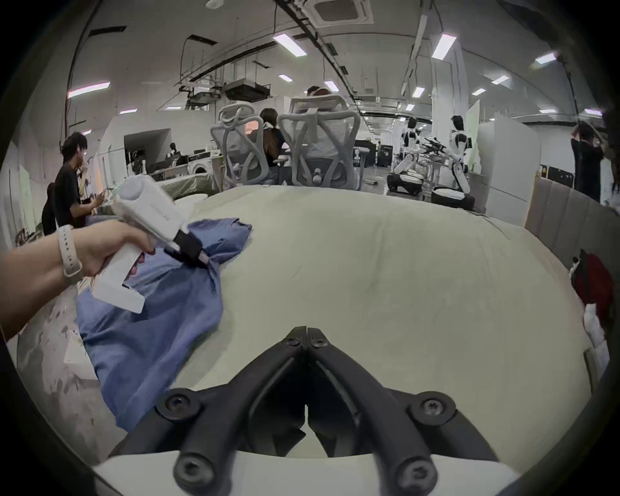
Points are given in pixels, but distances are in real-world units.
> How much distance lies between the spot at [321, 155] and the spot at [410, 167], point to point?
310.1 centimeters
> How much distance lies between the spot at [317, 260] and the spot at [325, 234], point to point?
12.4 centimeters
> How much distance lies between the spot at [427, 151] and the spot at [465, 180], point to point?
89.7 centimeters
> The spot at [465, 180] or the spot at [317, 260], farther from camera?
the spot at [465, 180]
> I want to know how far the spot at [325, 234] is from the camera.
47.8 centimeters
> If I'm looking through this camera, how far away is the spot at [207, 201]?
88.1 centimeters
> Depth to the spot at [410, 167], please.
317.8 centimeters
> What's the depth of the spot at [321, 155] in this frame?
105.6 centimeters
